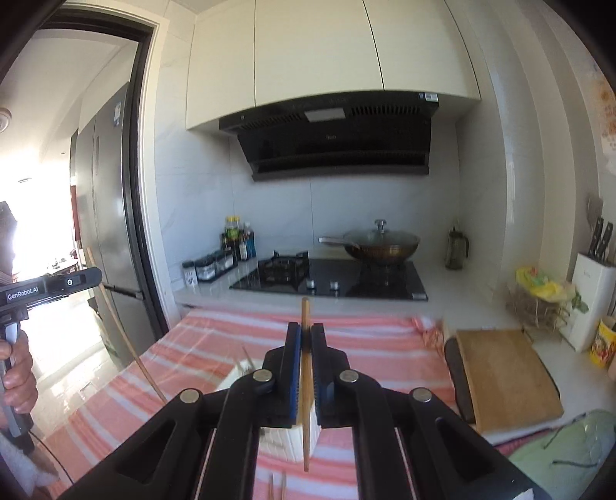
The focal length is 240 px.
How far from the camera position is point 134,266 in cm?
86.9

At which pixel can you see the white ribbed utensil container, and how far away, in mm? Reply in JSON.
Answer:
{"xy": [289, 442], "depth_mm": 280}

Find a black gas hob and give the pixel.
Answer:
(331, 277)

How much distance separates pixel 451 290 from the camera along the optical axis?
0.762 meters

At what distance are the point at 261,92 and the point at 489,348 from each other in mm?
1123

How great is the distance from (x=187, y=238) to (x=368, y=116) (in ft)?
3.155

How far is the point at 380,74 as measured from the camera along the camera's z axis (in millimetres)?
606

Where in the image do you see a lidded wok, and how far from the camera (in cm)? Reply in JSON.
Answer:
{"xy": [381, 246], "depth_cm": 78.8}

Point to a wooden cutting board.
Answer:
[504,377]

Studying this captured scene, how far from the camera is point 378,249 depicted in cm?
79.6

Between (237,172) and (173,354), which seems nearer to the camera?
(173,354)

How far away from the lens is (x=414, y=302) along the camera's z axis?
0.715 metres

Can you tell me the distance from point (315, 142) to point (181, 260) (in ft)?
2.639

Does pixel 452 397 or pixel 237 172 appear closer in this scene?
pixel 452 397

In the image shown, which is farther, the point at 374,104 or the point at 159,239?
the point at 159,239

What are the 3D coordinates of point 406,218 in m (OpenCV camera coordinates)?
(0.516, -0.237, 1.098)

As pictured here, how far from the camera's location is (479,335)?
45.6 centimetres

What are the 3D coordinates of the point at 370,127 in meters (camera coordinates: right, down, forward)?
(0.281, -0.585, 0.846)

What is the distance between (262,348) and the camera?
2.082 ft

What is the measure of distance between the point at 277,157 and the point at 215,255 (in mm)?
558

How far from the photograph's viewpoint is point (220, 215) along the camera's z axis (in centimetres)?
123.4
